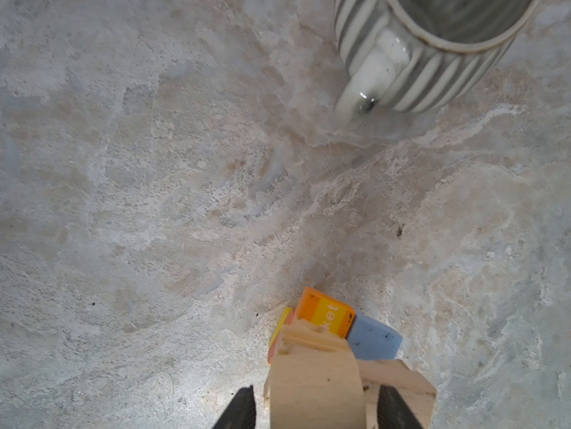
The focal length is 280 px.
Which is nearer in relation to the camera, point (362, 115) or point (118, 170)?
point (362, 115)

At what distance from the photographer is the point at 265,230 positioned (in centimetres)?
20.2

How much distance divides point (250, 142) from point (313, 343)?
0.136m

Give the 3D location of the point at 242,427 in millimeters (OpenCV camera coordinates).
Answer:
(-11, 54, 73)

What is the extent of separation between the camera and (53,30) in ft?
0.660

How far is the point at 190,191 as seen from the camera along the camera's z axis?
0.660 ft

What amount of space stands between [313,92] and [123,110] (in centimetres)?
12.4

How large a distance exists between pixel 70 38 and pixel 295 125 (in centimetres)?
14.5

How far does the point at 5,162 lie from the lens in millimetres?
198

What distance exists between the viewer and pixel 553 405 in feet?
0.678

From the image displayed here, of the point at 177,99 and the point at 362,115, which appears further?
the point at 177,99

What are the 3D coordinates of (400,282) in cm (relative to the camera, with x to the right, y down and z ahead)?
(8.8, 4.9, 20.4)

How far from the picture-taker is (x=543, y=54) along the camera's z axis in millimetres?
211

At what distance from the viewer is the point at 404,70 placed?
14.4 cm

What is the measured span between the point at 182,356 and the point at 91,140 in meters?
0.145

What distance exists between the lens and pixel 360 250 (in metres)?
0.204
